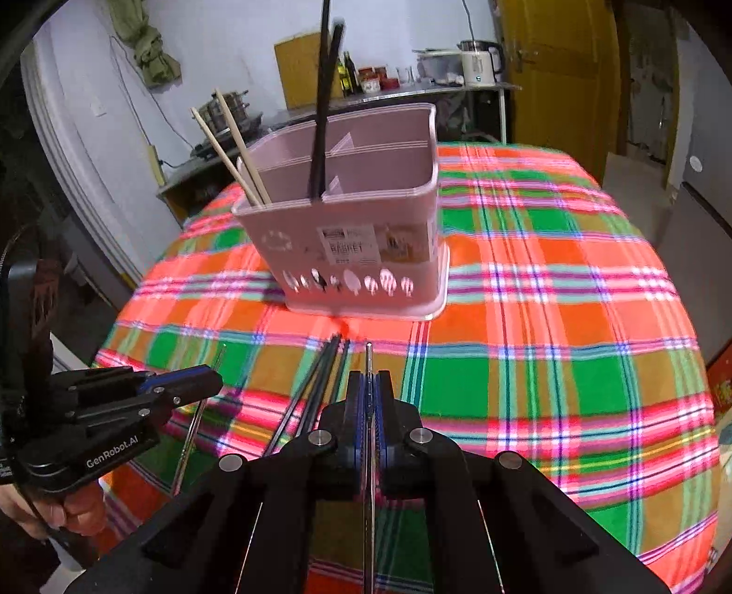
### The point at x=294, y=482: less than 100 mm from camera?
Yep.

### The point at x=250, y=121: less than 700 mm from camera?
Nope.

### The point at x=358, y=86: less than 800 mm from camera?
Nope.

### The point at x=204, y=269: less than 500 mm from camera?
Yep.

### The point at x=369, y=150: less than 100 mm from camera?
Nope.

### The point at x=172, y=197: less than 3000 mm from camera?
Yep.

